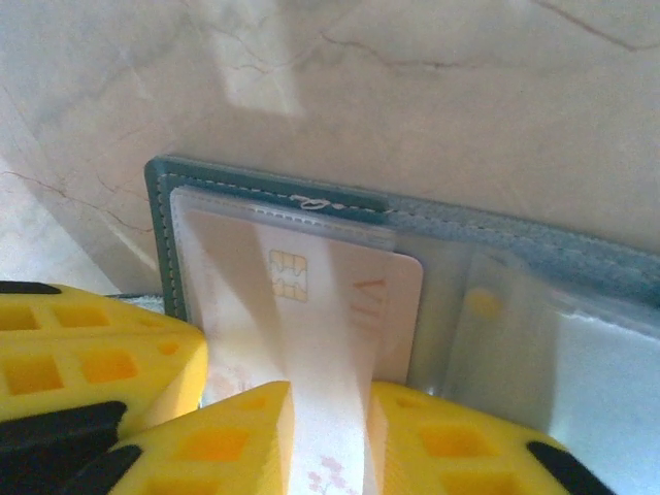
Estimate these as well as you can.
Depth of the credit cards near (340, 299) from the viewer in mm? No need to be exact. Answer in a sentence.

The camera is 81 millimeters from the credit cards near (340, 299).

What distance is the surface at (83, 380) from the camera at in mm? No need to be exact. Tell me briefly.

Depth: 70 millimeters.

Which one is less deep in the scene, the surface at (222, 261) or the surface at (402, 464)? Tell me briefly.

The surface at (402, 464).

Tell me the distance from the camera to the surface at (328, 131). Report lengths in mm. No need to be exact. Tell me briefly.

About 75 millimeters.

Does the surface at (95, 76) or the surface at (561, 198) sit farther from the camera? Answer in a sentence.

The surface at (95, 76) is more distant.

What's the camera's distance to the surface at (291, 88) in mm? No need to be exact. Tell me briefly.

Somewhere near 75 millimeters.

